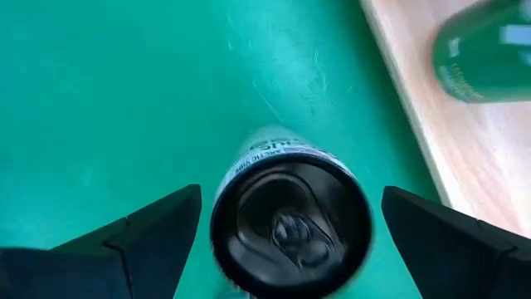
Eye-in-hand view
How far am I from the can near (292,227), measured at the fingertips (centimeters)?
1.9 centimeters.
